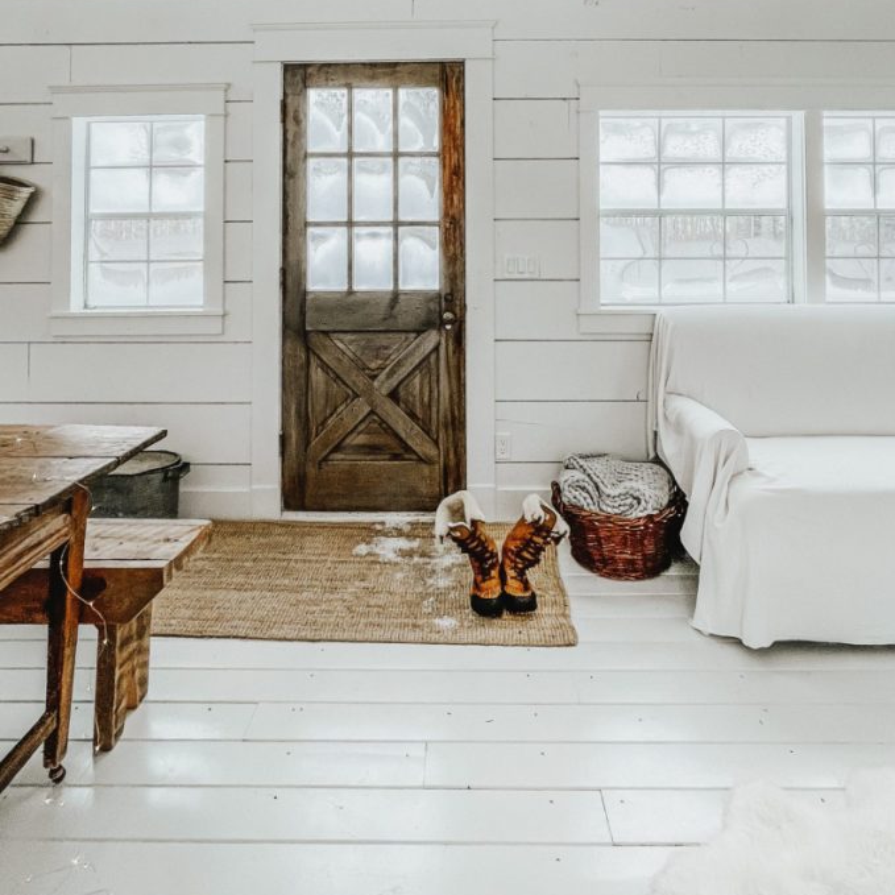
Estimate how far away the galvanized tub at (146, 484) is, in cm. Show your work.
Edges: (92, 488), (180, 488)
Actual size ~ 34.0 cm
Apparent size = 180 - 92 = 88 px
Focal length ~ 710 px
Distance from the camera = focal length * actual size / apparent size = 710 * 34.0 / 88 = 274.3 cm
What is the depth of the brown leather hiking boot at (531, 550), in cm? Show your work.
Edges: (550, 504), (505, 612)
Actual size ~ 35.5 cm
Apparent size = sqrt((550 - 505)**2 + (612 - 504)**2) = 117 px
Distance from the camera = focal length * actual size / apparent size = 710 * 35.5 / 117 = 215.4 cm
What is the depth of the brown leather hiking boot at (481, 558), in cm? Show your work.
Edges: (443, 499), (501, 615)
Actual size ~ 39.2 cm
Apparent size = sqrt((501 - 443)**2 + (615 - 499)**2) = 130 px
Distance from the camera = focal length * actual size / apparent size = 710 * 39.2 / 130 = 214.1 cm
